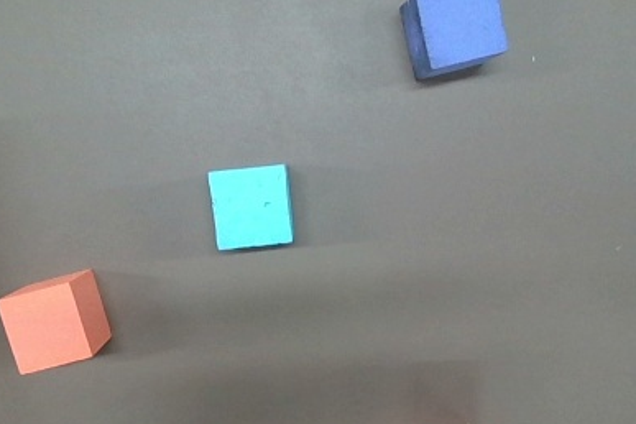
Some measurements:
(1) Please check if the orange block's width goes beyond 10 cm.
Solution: No.
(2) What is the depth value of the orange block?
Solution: I'd say 49.1 cm.
